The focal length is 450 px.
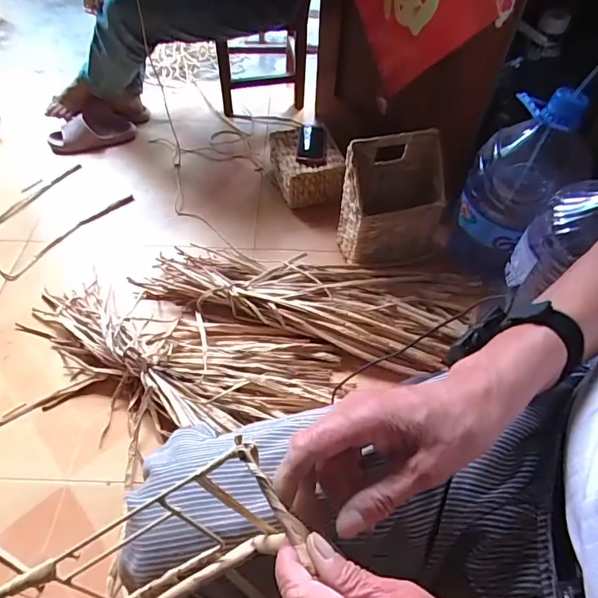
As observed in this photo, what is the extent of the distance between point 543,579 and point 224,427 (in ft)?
1.98

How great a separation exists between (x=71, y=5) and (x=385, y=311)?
218.1 centimetres

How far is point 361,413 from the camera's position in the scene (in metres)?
0.29

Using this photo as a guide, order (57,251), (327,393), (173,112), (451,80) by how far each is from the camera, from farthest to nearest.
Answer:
(173,112)
(57,251)
(451,80)
(327,393)

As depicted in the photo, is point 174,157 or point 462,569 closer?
point 462,569

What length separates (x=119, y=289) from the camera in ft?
3.58

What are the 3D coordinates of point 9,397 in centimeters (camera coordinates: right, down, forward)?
(-58.5, 20.0, 90.2)

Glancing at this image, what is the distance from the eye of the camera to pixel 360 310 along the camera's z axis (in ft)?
3.26

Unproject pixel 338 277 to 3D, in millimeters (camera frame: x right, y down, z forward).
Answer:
(93, -51, 1052)

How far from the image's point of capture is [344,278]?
1051mm

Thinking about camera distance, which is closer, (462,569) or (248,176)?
(462,569)

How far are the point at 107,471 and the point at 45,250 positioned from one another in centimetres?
63.6

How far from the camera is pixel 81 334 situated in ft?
3.19

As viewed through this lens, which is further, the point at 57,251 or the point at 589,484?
the point at 57,251

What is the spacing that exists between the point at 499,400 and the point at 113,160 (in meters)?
1.36

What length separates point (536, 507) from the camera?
13.31 inches

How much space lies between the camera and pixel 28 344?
98.6cm

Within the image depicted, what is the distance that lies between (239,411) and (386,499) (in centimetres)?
61.8

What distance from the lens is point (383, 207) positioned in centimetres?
112.6

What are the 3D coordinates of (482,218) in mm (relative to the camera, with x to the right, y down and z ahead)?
(396, -173, 965)

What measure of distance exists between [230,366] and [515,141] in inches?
29.20

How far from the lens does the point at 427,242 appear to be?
1109 millimetres

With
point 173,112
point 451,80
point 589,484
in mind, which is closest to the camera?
point 589,484
